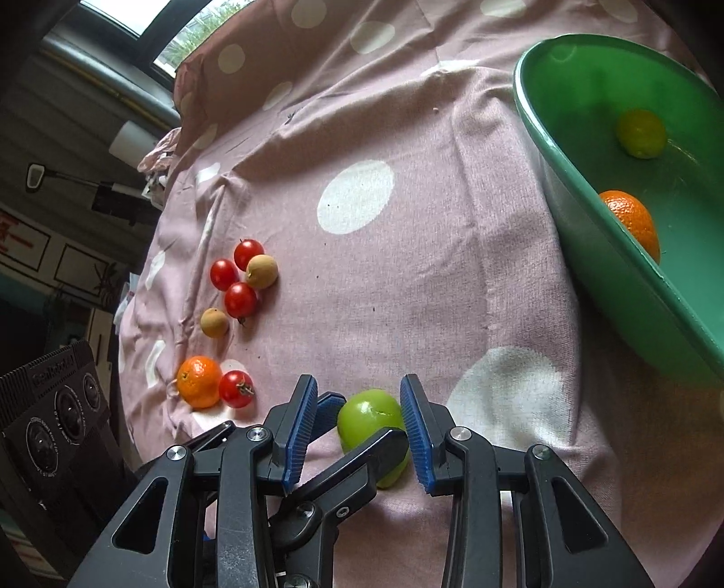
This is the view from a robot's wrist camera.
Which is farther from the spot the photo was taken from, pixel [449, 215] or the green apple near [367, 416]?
Pixel [449, 215] is the farther one.
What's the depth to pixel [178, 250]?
Estimated at 32.2 cm.
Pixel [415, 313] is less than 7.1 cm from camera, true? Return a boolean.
False
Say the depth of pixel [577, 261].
That's 8.3 cm.
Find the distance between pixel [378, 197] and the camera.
Roughly 18.4 cm.
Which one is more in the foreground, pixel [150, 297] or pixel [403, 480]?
The closer one is pixel [403, 480].
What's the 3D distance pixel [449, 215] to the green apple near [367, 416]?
Roughly 11.1 cm in a straight line.
